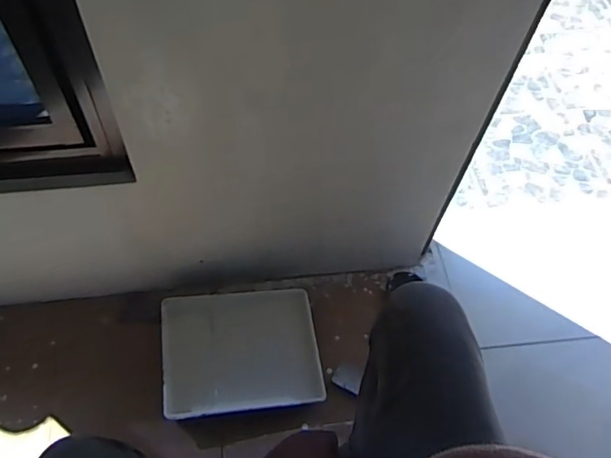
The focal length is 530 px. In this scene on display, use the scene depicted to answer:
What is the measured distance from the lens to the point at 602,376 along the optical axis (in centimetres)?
133.4

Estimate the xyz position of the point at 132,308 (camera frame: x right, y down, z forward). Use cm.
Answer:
(-46.8, 21.5, 141.4)

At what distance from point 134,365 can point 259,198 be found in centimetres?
56.7

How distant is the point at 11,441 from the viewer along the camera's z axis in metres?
1.146

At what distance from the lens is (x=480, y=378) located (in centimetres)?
75.8

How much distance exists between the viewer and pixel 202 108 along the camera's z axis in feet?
2.845

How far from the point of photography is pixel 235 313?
51.58 inches

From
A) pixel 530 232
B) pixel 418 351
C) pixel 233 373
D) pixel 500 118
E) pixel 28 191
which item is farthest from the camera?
pixel 500 118

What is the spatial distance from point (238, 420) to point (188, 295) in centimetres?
32.2

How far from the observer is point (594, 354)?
1.351 meters

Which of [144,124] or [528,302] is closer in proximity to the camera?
[144,124]

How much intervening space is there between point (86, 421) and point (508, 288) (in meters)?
1.106

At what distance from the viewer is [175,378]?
121.2cm

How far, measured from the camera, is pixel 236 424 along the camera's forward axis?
3.939ft

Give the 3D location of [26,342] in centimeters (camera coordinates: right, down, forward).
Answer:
(-68.9, 28.0, 127.2)

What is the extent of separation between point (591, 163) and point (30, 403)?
175.2 cm

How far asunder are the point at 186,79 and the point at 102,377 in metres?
0.818

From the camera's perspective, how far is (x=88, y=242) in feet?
3.870

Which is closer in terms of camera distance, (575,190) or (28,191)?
(28,191)

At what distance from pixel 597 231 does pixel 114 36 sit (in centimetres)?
141.4

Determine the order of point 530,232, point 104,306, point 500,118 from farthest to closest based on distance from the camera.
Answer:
point 500,118 → point 530,232 → point 104,306

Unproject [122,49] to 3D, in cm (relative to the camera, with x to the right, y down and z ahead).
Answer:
(-25.8, -25.2, 73.3)
